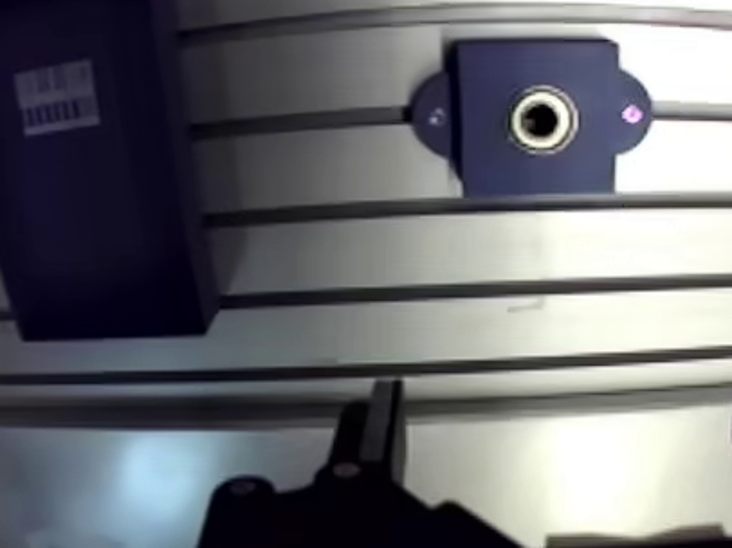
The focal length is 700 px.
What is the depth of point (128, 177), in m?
0.34
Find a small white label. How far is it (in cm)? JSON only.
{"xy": [54, 100], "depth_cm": 31.2}
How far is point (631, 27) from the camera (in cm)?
31.4
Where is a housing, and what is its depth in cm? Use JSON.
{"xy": [482, 119], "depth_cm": 31.2}
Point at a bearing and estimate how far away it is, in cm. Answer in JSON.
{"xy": [543, 118], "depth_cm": 31.5}
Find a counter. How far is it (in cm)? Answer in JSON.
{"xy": [594, 256], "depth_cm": 37.4}
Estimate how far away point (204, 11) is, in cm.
30.3
